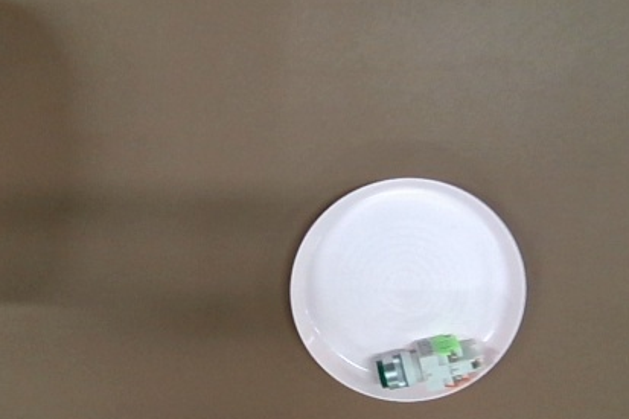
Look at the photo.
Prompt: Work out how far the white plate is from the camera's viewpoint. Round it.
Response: About 48 cm

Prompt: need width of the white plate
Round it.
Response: About 18 cm

